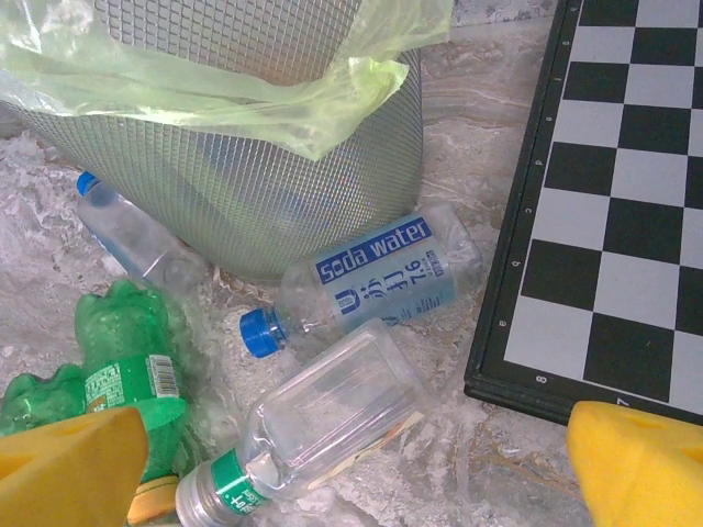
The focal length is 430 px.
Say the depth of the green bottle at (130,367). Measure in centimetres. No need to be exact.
27 cm
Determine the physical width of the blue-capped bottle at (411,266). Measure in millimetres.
52 mm
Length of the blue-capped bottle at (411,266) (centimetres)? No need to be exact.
16 cm
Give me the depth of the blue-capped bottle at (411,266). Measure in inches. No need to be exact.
10 in
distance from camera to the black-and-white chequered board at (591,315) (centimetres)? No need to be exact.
24 cm
